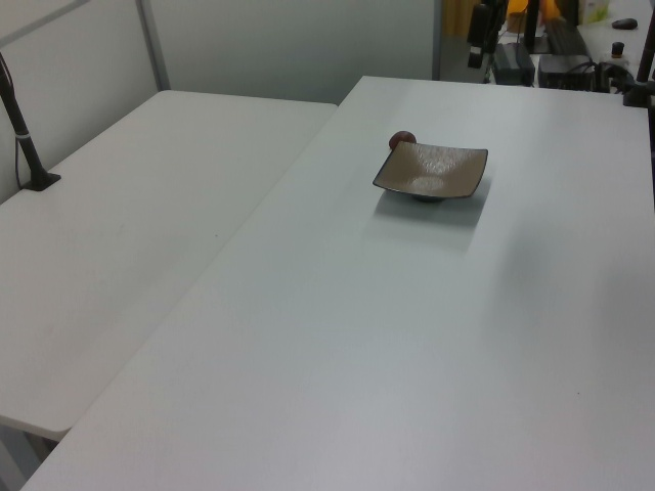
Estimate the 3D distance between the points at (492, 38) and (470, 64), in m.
0.101
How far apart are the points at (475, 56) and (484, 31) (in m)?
0.051
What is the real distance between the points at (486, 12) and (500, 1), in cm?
8.4
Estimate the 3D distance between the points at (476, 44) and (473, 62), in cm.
3.8
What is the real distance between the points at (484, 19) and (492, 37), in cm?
12.7
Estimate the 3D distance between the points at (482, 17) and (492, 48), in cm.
13.7
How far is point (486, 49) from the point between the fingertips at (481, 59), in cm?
4.4
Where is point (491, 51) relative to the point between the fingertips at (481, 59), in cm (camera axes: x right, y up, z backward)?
2.5, 2.3, -2.8
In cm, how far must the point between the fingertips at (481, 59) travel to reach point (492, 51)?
4.4
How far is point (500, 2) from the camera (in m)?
1.039
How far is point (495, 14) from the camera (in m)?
1.014
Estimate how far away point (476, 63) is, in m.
1.036
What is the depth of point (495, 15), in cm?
101.4
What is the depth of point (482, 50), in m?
1.028
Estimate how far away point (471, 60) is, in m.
1.038
